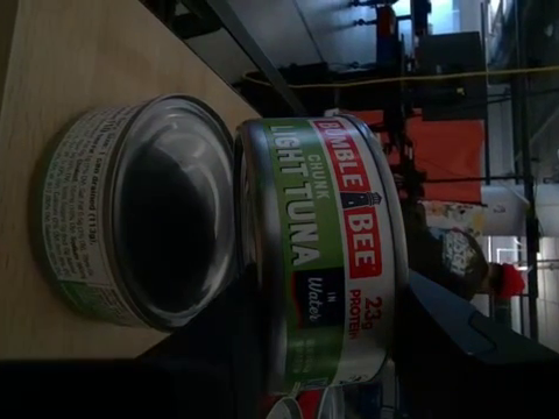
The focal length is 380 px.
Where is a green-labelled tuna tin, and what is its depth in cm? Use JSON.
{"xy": [323, 249], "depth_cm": 8.3}
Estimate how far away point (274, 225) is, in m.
0.083
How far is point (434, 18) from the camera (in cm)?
329.5
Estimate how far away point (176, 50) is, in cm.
18.6
